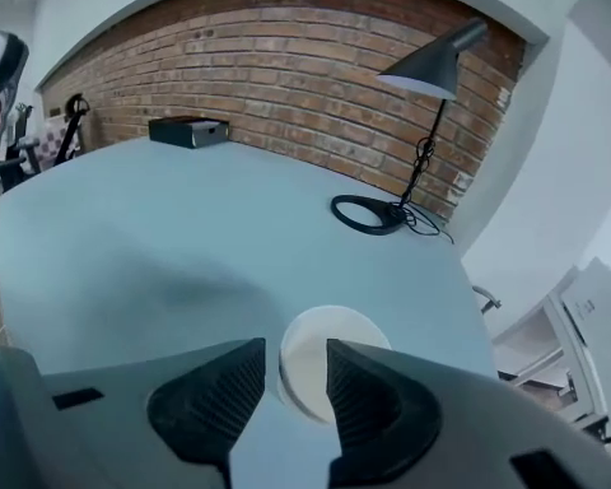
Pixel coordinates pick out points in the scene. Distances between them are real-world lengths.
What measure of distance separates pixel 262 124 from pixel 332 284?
66.4 cm

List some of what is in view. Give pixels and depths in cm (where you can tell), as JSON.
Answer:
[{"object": "paper cup", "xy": [322, 334]}, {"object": "tabletop", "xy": [135, 241], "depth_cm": 22.9}]

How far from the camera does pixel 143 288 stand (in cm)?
18.2

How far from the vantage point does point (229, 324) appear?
7.31 inches

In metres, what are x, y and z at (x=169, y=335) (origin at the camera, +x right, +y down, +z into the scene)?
(-0.135, 0.092, 0.156)

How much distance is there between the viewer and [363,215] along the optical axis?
0.438 metres

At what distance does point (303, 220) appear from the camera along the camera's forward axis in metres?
0.370

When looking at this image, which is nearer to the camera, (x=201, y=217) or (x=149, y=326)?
(x=149, y=326)

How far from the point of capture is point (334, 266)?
29.1 cm

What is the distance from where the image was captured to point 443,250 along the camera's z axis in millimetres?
424

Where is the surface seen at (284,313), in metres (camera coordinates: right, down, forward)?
(-0.024, 0.080, 0.212)

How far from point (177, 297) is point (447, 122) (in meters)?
0.777

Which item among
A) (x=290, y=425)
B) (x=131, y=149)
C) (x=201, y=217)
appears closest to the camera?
(x=290, y=425)

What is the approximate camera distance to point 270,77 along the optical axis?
0.542m

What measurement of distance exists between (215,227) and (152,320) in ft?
0.574

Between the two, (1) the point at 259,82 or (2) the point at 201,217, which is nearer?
(2) the point at 201,217

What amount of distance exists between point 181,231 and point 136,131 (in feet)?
3.889

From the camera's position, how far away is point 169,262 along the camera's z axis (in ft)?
0.724
